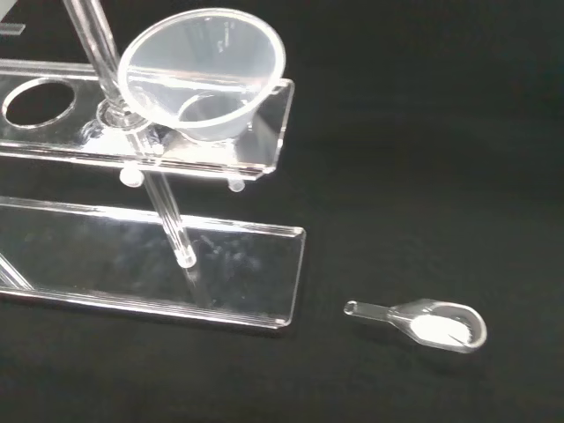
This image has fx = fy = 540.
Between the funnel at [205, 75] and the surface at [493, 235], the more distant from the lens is the surface at [493, 235].
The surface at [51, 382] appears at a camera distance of 42.4 cm.
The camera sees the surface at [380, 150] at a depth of 54.7 cm.
